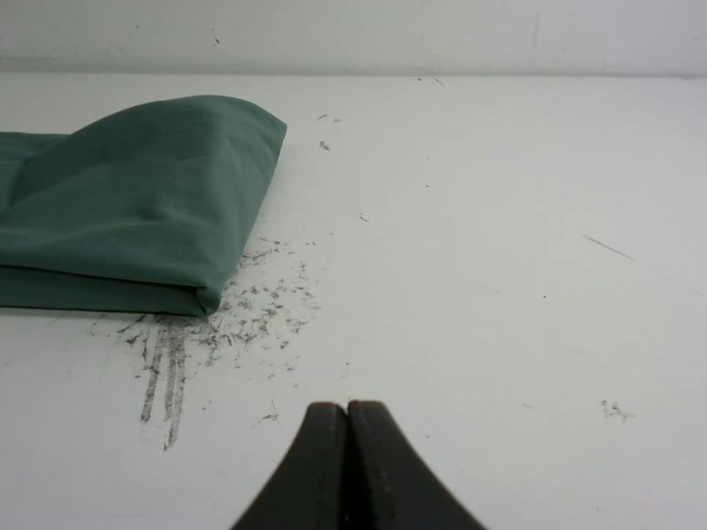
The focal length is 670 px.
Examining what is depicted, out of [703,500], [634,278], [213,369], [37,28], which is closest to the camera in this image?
[703,500]

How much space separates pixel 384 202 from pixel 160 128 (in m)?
0.168

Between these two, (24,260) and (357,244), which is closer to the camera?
(24,260)

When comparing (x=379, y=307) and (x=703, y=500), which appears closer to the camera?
(x=703, y=500)

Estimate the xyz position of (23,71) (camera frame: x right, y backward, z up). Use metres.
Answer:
(-0.384, -0.771, 0.226)

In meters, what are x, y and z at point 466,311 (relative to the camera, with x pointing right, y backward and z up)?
(0.065, -0.386, -0.027)

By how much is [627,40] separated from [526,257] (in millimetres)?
420

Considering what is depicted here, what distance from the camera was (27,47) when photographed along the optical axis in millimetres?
755

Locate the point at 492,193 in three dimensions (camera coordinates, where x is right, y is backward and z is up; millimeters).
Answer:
(104, -509, 54)

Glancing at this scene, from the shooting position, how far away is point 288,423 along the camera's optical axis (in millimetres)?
311

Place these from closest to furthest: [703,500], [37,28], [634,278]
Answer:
[703,500], [634,278], [37,28]

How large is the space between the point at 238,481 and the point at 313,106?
0.452 metres

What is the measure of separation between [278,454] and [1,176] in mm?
314

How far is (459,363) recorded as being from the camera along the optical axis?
0.349 meters

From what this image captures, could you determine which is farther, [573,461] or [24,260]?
[24,260]

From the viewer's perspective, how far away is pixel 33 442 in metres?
0.300

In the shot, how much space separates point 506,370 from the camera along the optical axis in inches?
13.55

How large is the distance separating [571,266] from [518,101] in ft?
0.974

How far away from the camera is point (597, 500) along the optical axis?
0.918ft

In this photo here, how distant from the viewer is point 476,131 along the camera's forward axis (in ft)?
2.000

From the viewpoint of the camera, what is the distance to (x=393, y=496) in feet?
0.271

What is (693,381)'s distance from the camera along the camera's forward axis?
0.339 meters

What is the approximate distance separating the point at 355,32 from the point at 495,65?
0.521 ft
